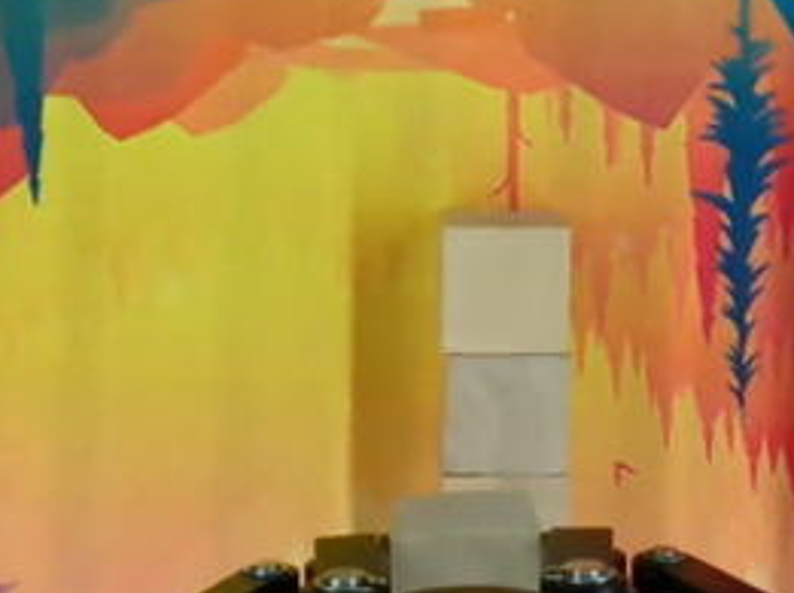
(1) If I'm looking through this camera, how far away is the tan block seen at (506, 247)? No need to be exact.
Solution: About 12 inches
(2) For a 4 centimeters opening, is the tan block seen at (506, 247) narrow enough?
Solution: Yes
